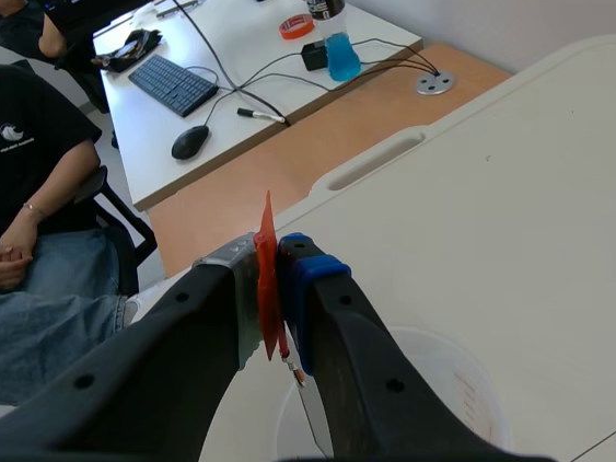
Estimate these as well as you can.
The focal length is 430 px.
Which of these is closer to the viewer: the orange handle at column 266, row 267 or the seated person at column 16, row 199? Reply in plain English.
I'd say the orange handle.
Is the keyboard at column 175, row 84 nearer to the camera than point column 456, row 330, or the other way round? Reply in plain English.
Going with point column 456, row 330.
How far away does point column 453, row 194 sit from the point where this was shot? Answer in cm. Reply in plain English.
34.5 cm.
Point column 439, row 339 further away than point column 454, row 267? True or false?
False.
